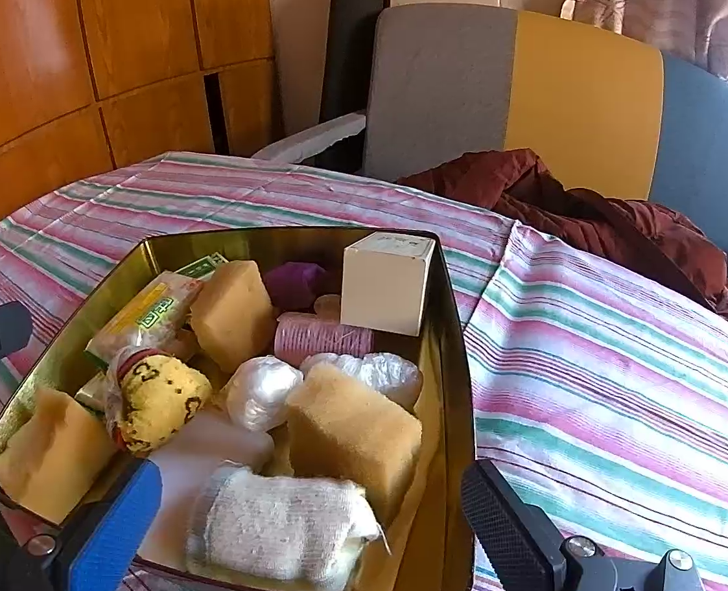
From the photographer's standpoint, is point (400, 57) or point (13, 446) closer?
point (13, 446)

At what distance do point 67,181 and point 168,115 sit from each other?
36.7 centimetres

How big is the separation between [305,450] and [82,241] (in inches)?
19.59

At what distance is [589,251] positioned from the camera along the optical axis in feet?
1.639

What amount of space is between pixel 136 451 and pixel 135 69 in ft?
3.502

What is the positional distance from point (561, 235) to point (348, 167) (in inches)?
29.90

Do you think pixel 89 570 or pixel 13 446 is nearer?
pixel 89 570

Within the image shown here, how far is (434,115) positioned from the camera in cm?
94.0

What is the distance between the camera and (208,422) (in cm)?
20.1

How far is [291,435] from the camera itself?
0.177 metres

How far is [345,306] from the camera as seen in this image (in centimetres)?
25.3

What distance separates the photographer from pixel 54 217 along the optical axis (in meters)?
0.559

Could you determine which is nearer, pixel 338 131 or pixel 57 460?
pixel 57 460

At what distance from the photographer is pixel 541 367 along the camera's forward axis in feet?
0.916

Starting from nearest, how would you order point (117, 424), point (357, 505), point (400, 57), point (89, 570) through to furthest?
point (89, 570) < point (357, 505) < point (117, 424) < point (400, 57)

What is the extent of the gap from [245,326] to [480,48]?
93.2 centimetres

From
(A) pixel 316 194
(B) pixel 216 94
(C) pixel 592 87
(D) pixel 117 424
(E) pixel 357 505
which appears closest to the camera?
(E) pixel 357 505

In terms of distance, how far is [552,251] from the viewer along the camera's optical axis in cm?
42.4

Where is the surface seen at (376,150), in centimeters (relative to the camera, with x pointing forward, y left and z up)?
(105.3, -4.2, 40.1)

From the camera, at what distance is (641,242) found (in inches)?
18.41

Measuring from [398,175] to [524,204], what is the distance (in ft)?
1.786

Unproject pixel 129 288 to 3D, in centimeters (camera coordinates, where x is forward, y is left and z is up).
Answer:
(31.7, 21.0, 1.2)

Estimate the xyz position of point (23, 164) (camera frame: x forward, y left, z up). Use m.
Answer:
(0.617, 0.739, 0.333)
